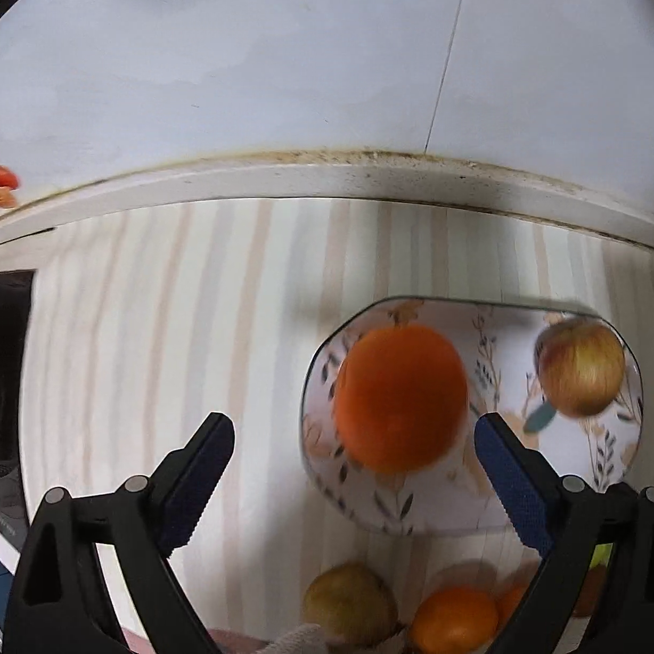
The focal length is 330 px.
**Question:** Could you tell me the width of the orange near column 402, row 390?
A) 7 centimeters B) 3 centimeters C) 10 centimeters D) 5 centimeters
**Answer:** A

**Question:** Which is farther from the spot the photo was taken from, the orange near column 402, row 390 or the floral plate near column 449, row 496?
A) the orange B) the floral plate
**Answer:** B

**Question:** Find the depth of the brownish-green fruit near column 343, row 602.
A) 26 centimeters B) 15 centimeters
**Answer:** B

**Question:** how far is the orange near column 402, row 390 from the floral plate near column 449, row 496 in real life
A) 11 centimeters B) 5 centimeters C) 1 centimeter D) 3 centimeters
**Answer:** A

